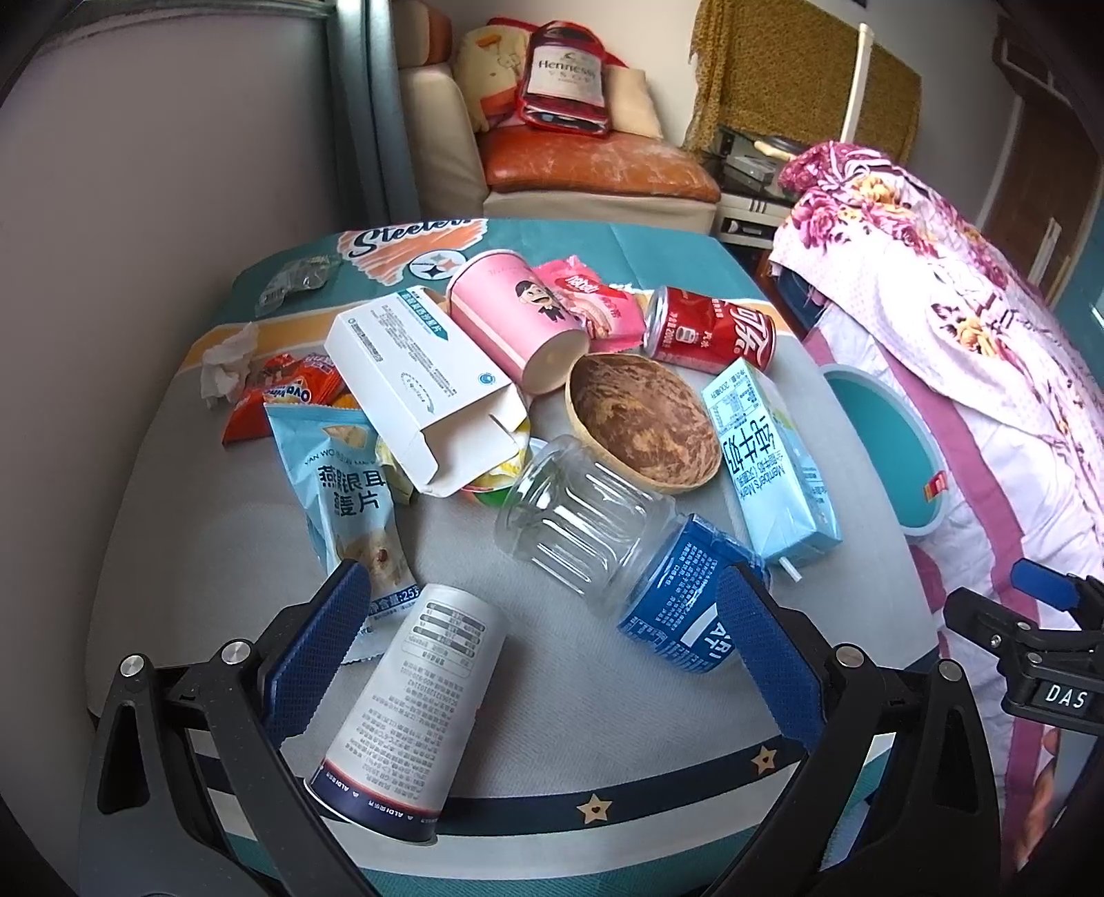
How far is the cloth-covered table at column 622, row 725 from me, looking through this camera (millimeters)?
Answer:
I'd estimate 168mm.
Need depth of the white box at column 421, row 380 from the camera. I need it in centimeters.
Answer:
The depth is 22.0cm.
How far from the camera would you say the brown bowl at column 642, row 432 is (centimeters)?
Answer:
Somewhere near 27.3cm.
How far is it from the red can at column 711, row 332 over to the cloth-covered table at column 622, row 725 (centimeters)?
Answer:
~25.1cm
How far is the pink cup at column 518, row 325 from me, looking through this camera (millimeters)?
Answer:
Roughly 243mm from the viewpoint.
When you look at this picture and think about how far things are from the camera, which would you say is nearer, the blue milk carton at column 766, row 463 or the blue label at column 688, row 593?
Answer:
I'd say the blue label.
